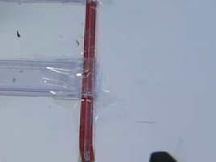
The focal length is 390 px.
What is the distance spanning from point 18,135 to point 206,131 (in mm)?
149

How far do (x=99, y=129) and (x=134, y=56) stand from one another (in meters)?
0.082

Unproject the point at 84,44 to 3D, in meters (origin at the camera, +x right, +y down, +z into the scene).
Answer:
(-0.022, -0.034, 0.363)

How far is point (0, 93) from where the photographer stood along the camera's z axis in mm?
327

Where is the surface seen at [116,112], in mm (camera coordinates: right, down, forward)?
(7, 26, 324)

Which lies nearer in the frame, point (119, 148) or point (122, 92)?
point (119, 148)

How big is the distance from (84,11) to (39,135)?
142mm

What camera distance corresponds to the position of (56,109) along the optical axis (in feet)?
1.058

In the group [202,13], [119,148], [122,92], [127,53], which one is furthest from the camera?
[202,13]

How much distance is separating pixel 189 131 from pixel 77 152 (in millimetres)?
91

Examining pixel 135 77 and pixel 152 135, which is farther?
pixel 135 77

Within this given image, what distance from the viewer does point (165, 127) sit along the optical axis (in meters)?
0.319

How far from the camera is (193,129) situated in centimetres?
32.0

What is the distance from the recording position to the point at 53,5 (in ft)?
1.279

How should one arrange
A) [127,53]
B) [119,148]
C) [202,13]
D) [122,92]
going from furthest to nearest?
1. [202,13]
2. [127,53]
3. [122,92]
4. [119,148]

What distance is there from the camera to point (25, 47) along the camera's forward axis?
0.357 meters

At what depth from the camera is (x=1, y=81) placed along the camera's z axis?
0.335 meters

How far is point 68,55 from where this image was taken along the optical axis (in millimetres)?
355

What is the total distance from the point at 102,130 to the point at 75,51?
84mm

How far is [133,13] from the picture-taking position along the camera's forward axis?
38.9cm

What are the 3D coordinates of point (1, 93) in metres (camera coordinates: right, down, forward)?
(-0.090, 0.011, 0.327)

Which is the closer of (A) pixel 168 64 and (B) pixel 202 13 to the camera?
(A) pixel 168 64

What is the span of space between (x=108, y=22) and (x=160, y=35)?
51mm
